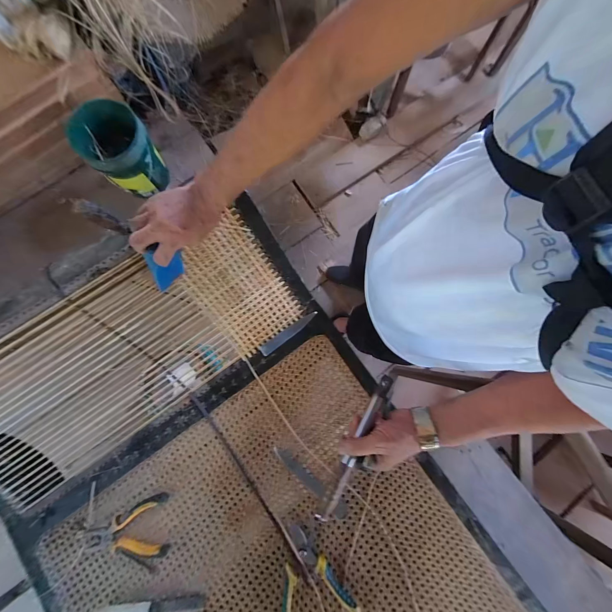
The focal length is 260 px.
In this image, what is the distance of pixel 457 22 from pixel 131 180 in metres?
1.444

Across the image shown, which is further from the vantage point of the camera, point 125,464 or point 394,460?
point 125,464

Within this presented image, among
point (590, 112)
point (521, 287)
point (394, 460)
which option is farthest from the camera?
point (394, 460)

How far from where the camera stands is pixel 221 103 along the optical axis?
1472mm

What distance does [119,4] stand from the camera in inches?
38.96

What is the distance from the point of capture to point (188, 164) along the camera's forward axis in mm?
1410

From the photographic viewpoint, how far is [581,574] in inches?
24.15

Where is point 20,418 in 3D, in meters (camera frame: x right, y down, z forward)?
(-0.539, 0.213, 0.486)

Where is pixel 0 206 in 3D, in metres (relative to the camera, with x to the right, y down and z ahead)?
(-1.480, -0.485, 1.248)

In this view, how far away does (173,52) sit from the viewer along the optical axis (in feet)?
3.799

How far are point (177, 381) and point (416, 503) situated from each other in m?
0.535

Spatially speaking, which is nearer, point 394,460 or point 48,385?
point 394,460

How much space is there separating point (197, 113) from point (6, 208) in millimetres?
1058

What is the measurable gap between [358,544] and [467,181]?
631 millimetres

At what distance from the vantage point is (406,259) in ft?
1.094

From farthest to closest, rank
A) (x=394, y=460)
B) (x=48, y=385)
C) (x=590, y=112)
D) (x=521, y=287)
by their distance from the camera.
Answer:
(x=48, y=385)
(x=394, y=460)
(x=521, y=287)
(x=590, y=112)

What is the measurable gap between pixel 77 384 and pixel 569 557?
1164 millimetres

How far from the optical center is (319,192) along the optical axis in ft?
4.582

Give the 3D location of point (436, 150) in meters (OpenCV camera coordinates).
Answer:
(0.734, -0.871, 1.446)

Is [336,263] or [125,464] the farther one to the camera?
[336,263]

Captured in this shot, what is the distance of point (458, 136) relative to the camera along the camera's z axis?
4.772 feet

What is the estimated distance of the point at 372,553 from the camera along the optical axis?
491mm

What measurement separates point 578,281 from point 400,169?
1.529 meters
